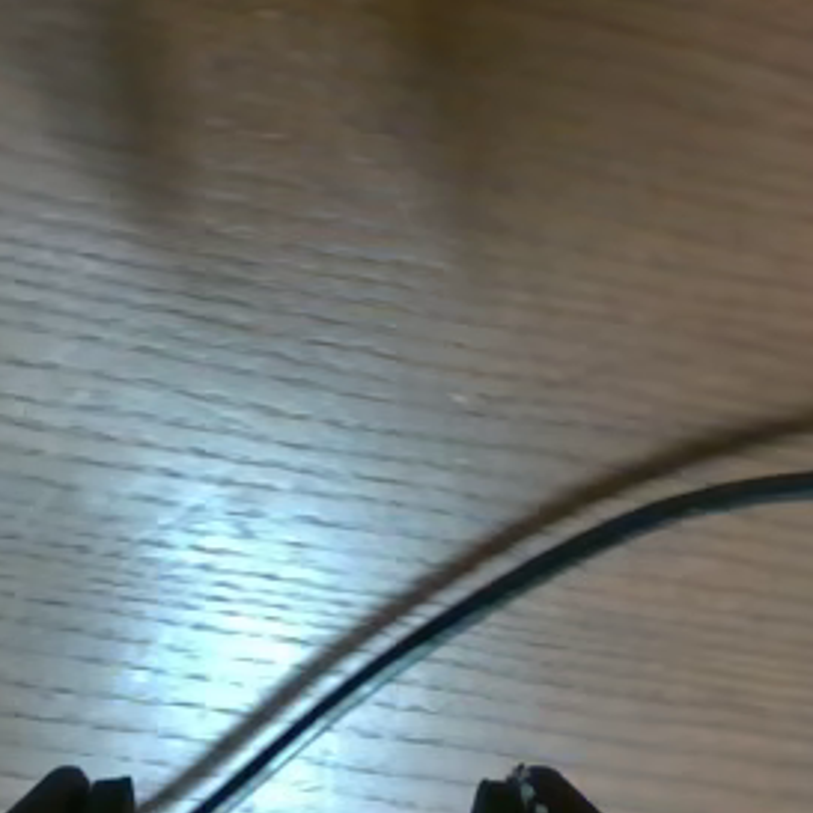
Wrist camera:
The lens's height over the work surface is 14.2 cm.
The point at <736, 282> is 0.0 cm above the work surface.
